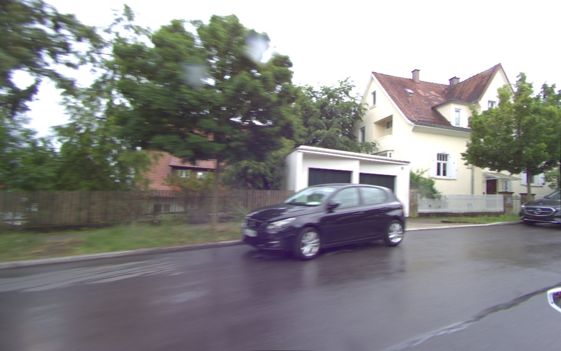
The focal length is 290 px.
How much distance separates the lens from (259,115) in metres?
7.79

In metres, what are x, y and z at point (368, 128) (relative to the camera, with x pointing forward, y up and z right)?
(24.58, 4.05, 7.29)

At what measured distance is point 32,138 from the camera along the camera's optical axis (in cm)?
980

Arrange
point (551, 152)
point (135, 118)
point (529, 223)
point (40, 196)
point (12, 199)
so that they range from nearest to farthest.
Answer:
point (135, 118) < point (12, 199) < point (40, 196) < point (529, 223) < point (551, 152)

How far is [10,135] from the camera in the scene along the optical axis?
8.60 meters

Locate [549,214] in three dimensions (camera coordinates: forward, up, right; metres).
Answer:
(10.28, -1.28, 9.53)

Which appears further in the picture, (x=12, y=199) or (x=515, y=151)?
(x=515, y=151)

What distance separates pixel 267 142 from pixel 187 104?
8.29 feet

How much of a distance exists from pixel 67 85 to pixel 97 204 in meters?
4.52

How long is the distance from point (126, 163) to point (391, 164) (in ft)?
40.9

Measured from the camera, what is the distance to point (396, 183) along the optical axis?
15327mm

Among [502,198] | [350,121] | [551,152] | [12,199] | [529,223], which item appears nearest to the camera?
[12,199]

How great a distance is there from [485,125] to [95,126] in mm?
18330

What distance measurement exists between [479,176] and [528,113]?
26.9 feet

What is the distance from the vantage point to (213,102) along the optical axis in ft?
21.6

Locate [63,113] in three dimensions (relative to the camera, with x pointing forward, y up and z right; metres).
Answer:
(10.40, 2.21, -7.92)

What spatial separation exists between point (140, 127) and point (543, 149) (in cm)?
1622

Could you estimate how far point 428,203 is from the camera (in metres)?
16.2

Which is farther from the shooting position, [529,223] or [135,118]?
[529,223]

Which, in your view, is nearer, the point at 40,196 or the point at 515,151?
the point at 40,196

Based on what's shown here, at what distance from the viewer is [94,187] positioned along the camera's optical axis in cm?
1110

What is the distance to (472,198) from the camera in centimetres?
1721

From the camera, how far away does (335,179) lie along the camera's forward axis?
46.9ft
